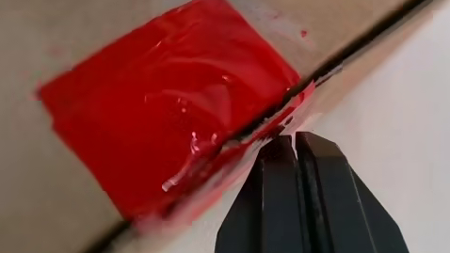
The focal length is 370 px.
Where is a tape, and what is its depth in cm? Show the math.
Location: (170, 98)
Endpoints: (86, 166), (255, 31)
Span in pixels = √((255 − 86)² + (166 − 31)²) = 216 px
Physical span ≈ 4.2 cm
Distance = focal length × physical span ÷ span in pixels = 370 × 4.2 ÷ 216 = 7.2 cm
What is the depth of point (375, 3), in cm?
9.0
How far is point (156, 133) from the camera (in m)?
0.065
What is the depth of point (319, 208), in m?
0.066
